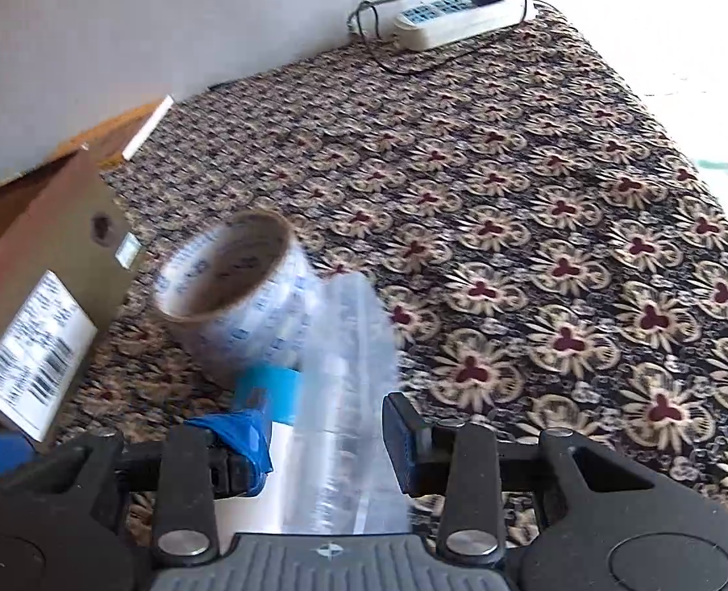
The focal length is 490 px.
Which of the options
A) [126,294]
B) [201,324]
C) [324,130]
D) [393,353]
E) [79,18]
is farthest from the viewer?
[79,18]

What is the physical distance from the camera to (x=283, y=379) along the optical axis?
0.223m

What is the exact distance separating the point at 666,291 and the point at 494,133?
18.6 cm

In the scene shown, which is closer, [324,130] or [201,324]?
[201,324]

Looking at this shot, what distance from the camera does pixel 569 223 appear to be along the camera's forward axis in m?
0.261

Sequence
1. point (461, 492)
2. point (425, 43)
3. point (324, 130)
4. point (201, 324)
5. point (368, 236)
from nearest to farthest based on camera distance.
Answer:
point (461, 492), point (201, 324), point (368, 236), point (324, 130), point (425, 43)

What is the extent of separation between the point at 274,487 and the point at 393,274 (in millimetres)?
139

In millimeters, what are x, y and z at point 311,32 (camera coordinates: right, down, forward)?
(-69, -360, 602)

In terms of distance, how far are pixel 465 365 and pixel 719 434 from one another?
12.1 centimetres

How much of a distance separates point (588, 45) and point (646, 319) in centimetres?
35.8

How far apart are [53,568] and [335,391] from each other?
0.175 meters

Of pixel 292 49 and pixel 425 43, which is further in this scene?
pixel 292 49

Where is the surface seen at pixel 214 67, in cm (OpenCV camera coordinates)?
(-21.6, -33.5, 64.1)

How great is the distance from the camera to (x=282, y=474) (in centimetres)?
19.4

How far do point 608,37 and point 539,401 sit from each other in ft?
1.974

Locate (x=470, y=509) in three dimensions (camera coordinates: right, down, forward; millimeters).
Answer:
(16, 31, 66)

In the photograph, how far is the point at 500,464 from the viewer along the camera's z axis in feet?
0.287

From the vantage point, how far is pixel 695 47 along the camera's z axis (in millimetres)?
536

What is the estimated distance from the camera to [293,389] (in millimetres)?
221

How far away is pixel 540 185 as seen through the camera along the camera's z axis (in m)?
0.292

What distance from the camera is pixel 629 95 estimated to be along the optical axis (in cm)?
33.8

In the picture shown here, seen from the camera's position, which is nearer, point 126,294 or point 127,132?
point 126,294

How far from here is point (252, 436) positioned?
103 mm
